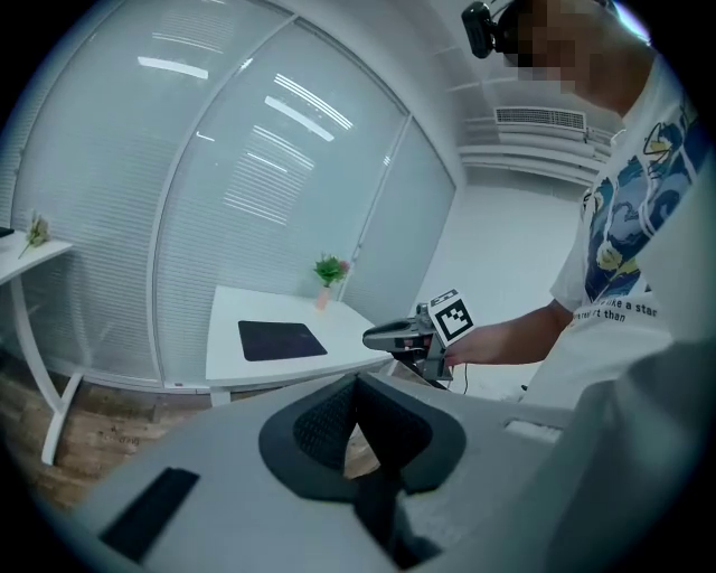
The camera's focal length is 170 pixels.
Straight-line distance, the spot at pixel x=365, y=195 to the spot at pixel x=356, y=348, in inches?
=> 38.5 inches
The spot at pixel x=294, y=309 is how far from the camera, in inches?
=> 32.1 inches
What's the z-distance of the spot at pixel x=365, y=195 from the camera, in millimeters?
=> 1084 millimeters
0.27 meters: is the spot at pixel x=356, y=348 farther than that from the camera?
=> yes
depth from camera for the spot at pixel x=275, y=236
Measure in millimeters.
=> 831 millimeters
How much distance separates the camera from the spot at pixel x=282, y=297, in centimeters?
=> 91.0 centimeters
